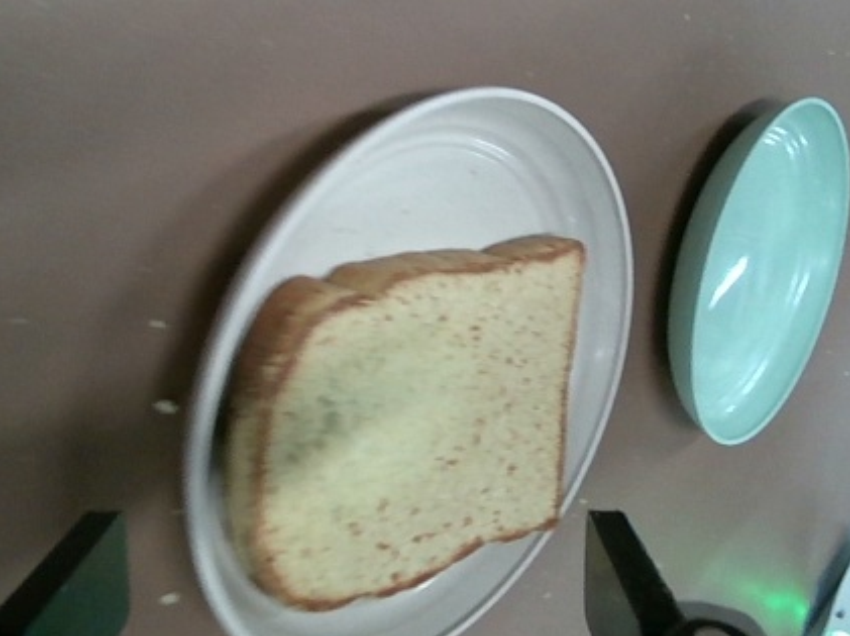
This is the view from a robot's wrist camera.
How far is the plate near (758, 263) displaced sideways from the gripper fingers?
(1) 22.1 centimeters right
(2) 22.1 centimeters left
1
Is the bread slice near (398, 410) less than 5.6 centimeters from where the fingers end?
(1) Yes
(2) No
2
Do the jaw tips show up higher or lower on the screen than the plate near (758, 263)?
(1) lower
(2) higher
1
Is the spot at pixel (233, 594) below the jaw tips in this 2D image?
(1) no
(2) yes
2
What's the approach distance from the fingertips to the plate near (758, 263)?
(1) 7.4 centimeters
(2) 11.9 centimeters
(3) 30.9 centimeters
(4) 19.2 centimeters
3
